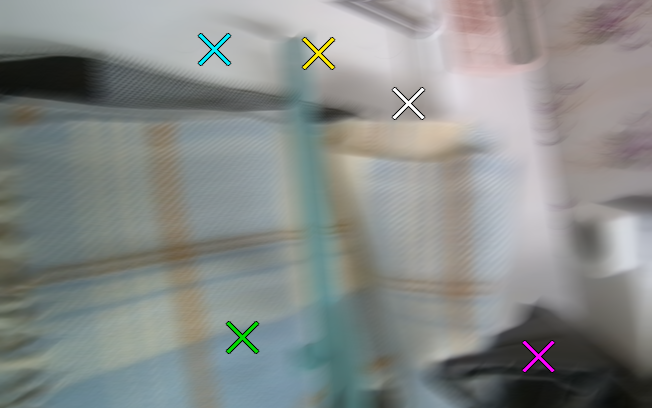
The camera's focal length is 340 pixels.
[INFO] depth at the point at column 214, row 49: 25.1 centimeters
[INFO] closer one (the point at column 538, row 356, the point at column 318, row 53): the point at column 538, row 356
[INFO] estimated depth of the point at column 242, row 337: 20.3 centimeters
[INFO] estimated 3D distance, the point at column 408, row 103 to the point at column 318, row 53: 11.3 centimeters
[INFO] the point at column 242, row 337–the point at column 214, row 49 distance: 18.1 centimeters
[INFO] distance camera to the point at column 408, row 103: 36.1 centimeters
